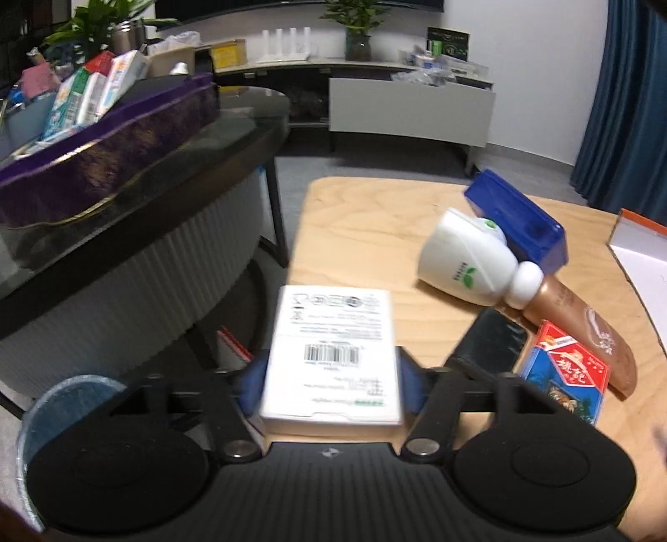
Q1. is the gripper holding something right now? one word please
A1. yes

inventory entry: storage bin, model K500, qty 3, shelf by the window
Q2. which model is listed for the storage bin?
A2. model K500

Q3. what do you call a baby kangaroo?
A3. a baby kangaroo is called a joey.

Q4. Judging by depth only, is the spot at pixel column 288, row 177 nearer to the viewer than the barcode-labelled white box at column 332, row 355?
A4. No.

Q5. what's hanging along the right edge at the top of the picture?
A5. it's a dark blue curtain.

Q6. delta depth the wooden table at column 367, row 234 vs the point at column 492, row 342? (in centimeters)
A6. About 10.3 centimeters.

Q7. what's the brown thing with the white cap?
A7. it's a brown bottle lying on its side.

